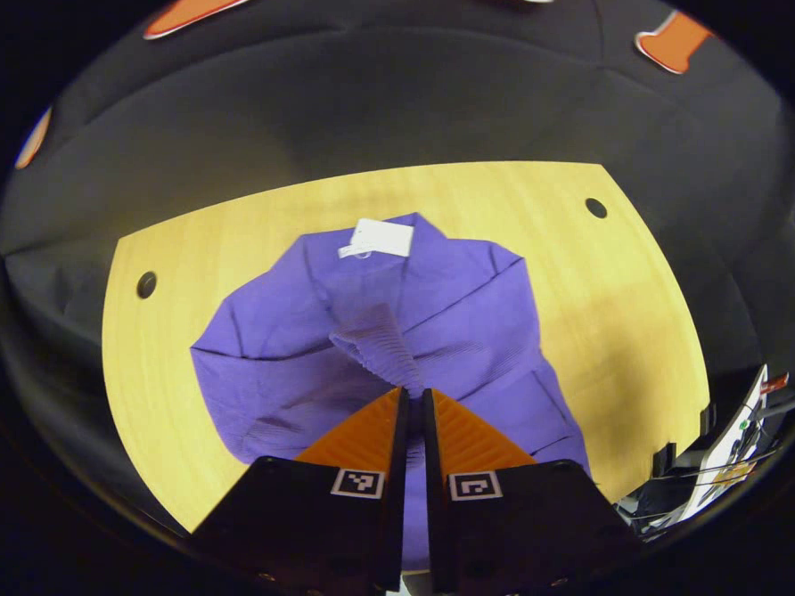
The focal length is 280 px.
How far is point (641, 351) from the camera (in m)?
0.314
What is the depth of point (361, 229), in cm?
36.5
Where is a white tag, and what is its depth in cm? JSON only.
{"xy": [376, 237], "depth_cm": 36.0}
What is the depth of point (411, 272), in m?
0.334
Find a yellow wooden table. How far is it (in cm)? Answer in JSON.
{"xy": [632, 310], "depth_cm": 34.3}
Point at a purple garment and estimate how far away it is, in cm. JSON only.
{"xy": [464, 329], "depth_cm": 29.9}
